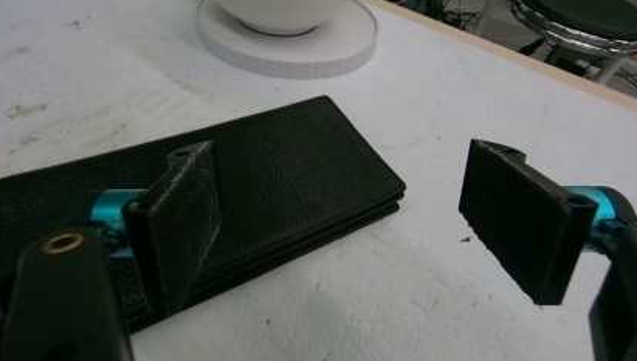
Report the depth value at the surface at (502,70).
approx. 31.5 cm

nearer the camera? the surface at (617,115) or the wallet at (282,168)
the wallet at (282,168)

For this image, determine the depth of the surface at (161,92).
approx. 23.9 cm

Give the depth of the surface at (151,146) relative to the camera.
approx. 17.9 cm

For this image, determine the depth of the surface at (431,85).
approx. 28.4 cm

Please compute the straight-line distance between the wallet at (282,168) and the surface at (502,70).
approx. 25.2 cm

